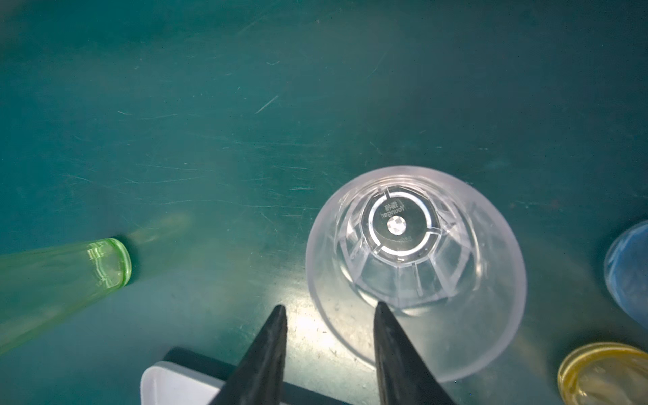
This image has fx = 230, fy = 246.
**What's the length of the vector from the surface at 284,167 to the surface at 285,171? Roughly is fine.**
3mm

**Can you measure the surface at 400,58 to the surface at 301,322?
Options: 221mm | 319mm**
221mm

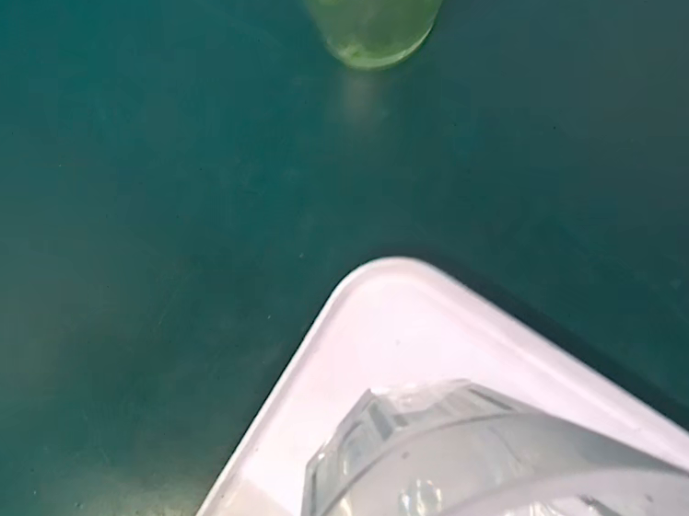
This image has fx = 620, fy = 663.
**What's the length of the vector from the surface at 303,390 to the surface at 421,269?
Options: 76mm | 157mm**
76mm

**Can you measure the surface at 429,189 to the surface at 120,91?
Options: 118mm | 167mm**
167mm

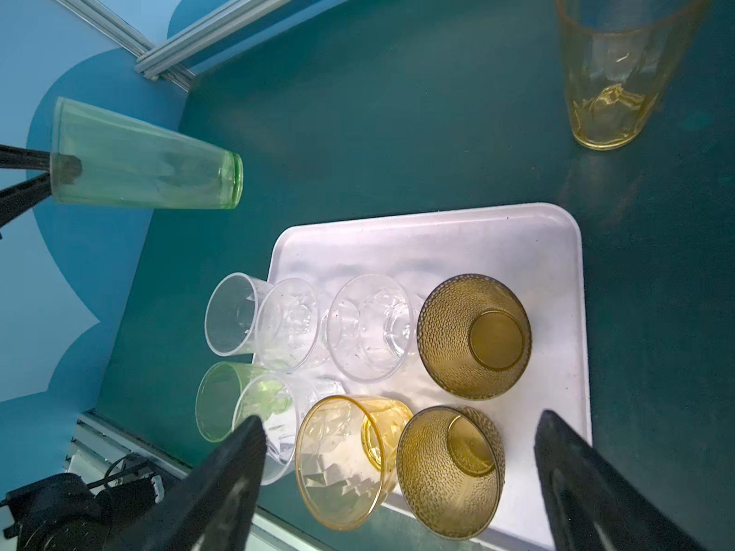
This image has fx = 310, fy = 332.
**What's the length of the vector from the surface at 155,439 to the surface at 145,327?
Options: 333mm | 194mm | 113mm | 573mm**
194mm

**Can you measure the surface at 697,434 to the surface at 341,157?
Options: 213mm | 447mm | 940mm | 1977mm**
447mm

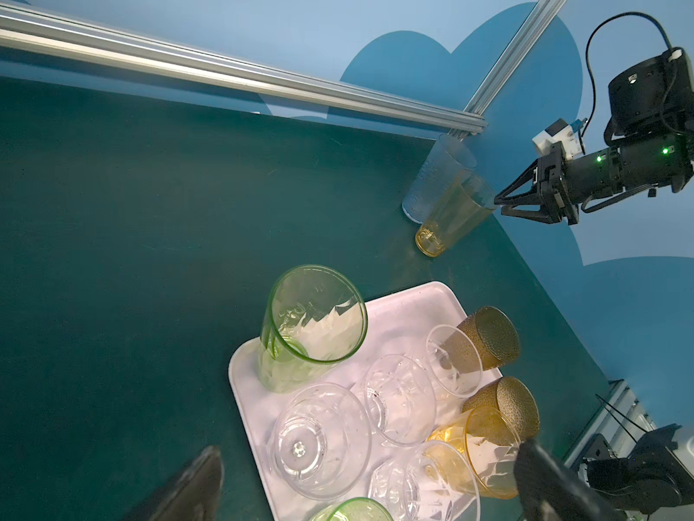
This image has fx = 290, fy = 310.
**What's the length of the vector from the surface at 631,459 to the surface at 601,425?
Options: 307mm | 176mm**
176mm

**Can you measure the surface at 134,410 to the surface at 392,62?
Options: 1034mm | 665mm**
665mm

